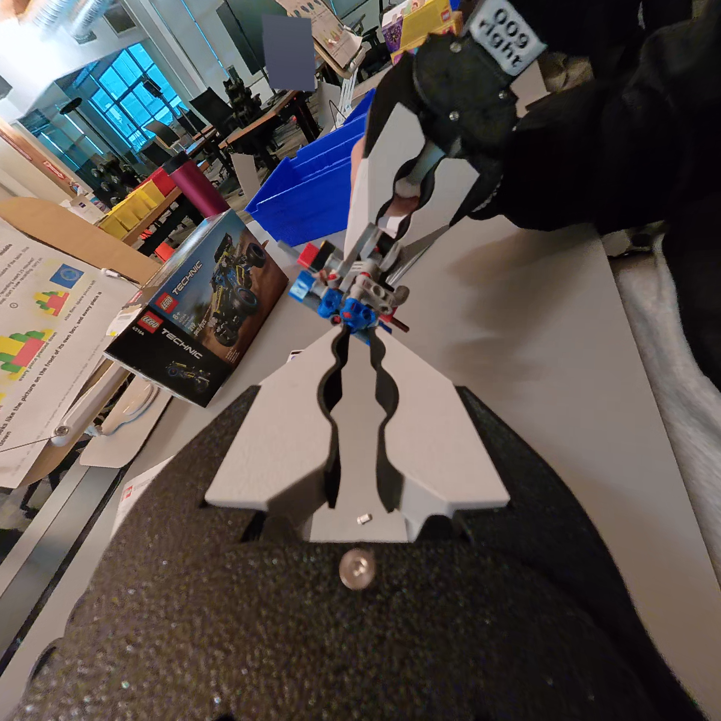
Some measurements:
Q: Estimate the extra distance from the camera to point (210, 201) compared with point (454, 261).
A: 11.2 in
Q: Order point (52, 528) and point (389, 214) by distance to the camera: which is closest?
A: point (389, 214)
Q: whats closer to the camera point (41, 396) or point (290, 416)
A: point (290, 416)
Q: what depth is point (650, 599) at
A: 6.1 in
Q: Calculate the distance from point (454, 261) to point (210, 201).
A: 22.5 in
